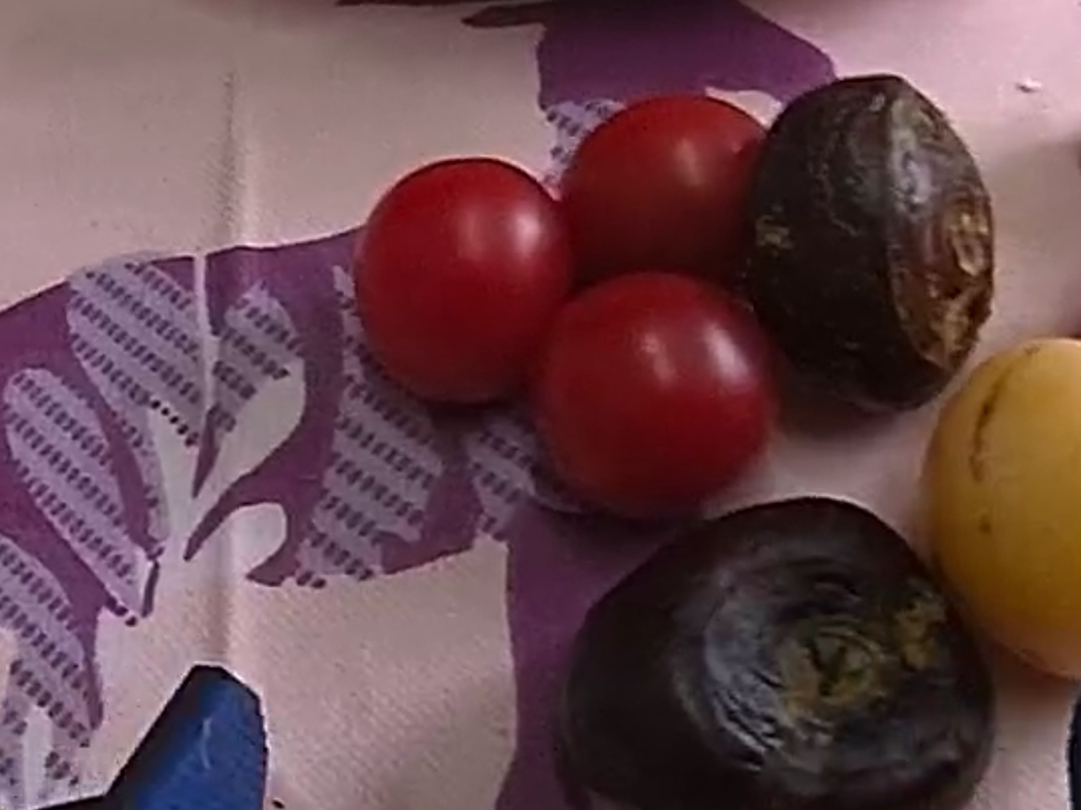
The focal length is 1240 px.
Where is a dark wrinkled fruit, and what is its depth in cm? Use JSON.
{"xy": [778, 688], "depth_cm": 12.5}
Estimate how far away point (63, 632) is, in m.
0.14
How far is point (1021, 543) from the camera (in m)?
0.12
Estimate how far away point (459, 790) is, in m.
0.14
